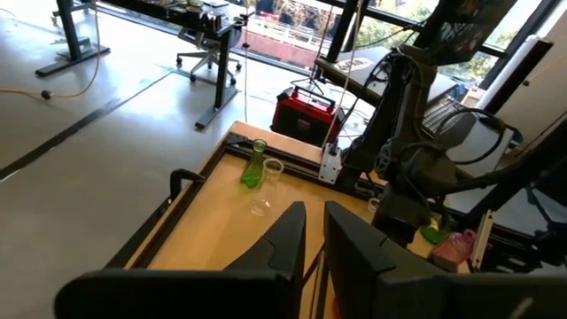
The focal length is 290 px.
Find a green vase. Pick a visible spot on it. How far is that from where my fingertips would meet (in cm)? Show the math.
Where the fingertips would meet: pixel (312, 212), depth ≈ 11.0 cm
Green vase: pixel (251, 178), depth ≈ 75.8 cm
Forward = object depth − fingertip depth = 75.8 − 11.0 = 64.8 cm
Right of the fingertips ≈ -10.2 cm
Down from the fingertips ≈ 2.3 cm
Distance = √(forward² + right² + down²) = √(64.8² + (-10.2)² + 2.3²) = 65.6 cm
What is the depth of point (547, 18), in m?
2.780
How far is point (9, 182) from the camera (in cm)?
153.8
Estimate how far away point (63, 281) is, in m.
1.239
